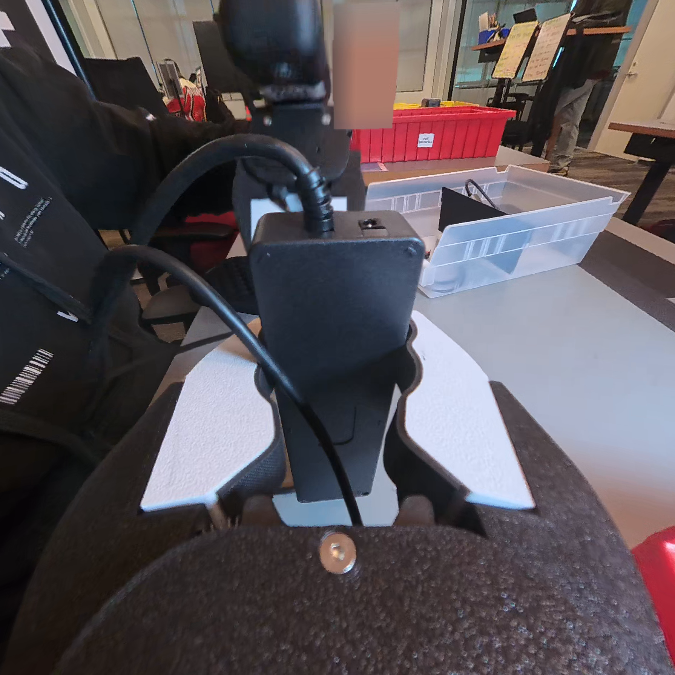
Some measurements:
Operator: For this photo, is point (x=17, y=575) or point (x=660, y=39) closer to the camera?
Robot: Point (x=17, y=575).
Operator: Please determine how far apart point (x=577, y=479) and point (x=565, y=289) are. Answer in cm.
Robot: 44.6 centimetres.
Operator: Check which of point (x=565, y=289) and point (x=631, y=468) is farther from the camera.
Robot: Point (x=565, y=289).
